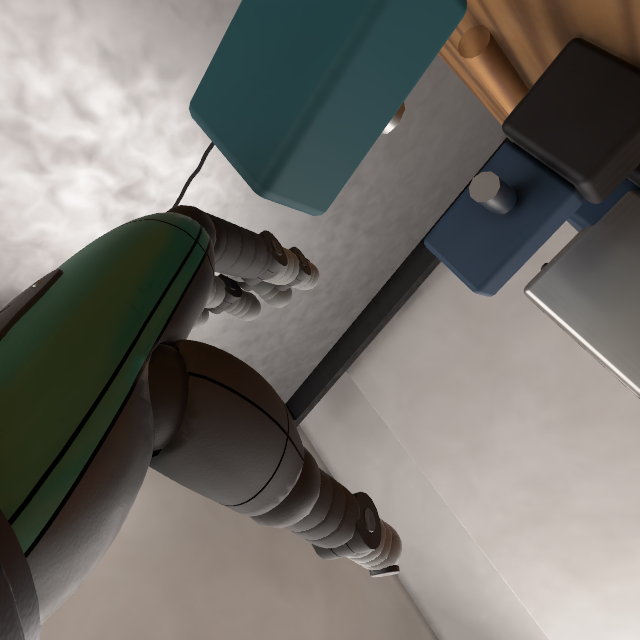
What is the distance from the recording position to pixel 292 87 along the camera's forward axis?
123mm

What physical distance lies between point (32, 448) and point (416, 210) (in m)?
1.821

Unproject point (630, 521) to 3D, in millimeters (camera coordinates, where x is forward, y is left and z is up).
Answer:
(1705, -1098, -713)

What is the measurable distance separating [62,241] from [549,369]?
1731mm

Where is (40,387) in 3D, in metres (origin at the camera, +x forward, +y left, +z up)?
(0.076, 0.044, -0.011)

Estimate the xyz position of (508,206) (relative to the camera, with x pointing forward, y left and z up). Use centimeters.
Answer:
(25.6, -10.0, 6.0)

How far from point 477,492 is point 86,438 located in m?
2.212

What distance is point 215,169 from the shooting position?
1.168 meters

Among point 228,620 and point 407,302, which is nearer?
point 228,620

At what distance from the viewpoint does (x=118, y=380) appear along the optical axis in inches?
3.32

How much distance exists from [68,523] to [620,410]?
203.5cm

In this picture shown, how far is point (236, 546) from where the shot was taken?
2122 mm

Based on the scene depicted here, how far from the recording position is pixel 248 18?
135 millimetres

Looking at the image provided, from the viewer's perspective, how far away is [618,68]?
229 mm

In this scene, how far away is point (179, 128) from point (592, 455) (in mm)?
1768

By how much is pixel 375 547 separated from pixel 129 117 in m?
1.028

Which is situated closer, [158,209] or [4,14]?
[4,14]

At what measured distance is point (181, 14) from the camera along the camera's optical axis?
0.884 meters

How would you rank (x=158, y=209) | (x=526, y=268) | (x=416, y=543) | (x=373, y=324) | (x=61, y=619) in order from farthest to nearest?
(x=416, y=543) > (x=373, y=324) > (x=526, y=268) > (x=61, y=619) > (x=158, y=209)

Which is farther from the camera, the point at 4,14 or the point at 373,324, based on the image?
the point at 373,324

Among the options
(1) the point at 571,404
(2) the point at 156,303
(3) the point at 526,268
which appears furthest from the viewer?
(3) the point at 526,268

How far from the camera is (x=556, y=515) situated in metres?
1.853

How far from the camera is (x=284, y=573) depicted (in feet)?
7.100
